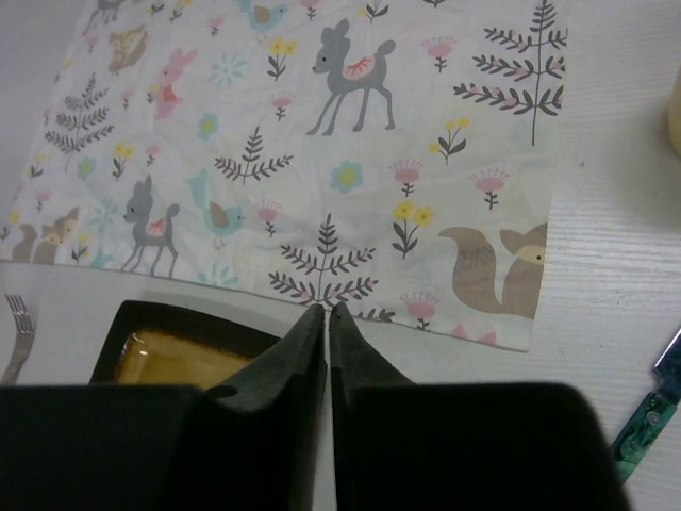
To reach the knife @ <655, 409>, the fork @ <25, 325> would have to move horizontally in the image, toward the right.
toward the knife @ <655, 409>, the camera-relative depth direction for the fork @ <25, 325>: closer
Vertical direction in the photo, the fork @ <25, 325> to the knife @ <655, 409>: down.
